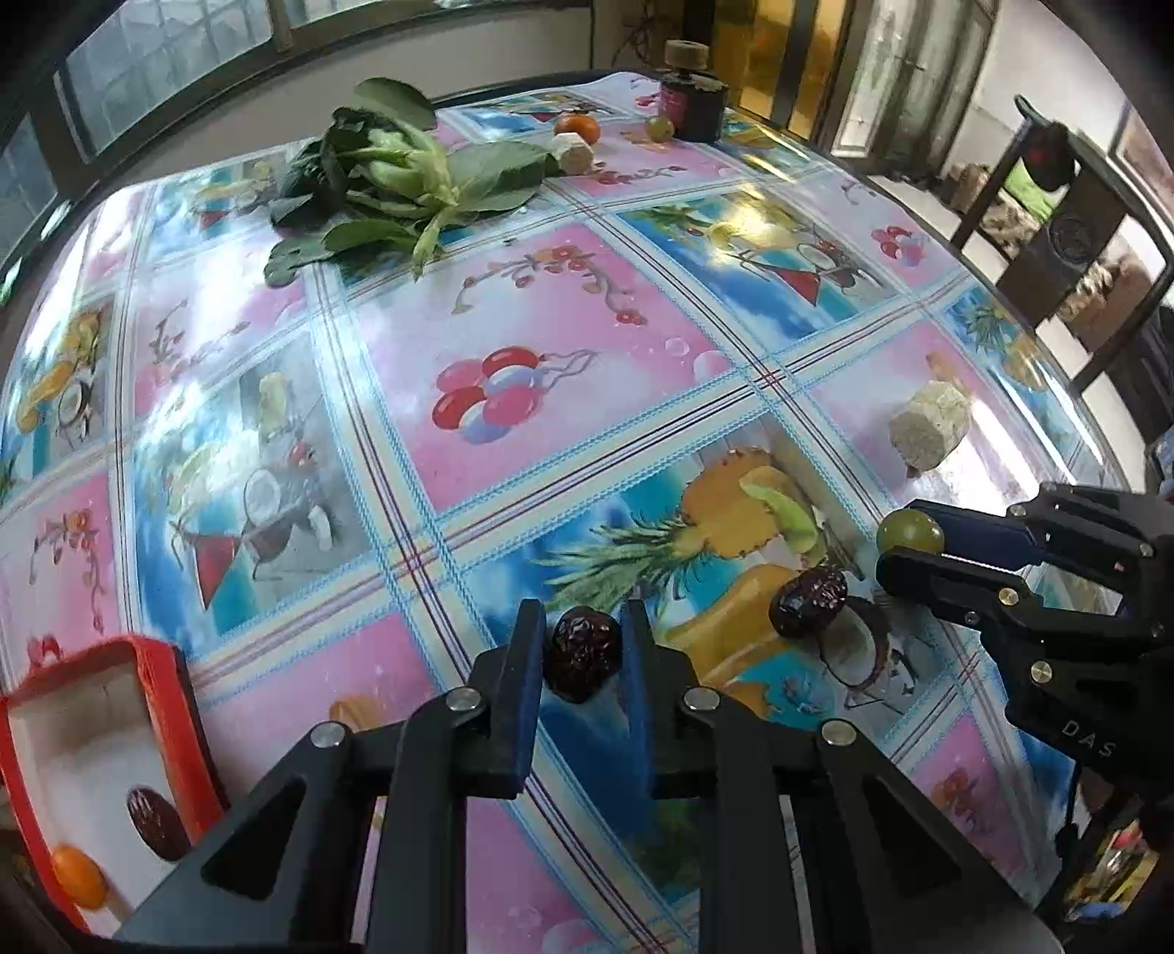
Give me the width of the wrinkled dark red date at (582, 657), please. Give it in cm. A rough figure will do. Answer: Somewhere near 2 cm.
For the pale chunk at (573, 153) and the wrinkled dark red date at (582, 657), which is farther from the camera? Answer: It's the pale chunk.
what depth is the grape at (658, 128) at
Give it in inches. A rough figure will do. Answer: 10 in, roughly.
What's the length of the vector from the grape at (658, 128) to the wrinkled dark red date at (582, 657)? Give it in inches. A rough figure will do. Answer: It's about 15 in.
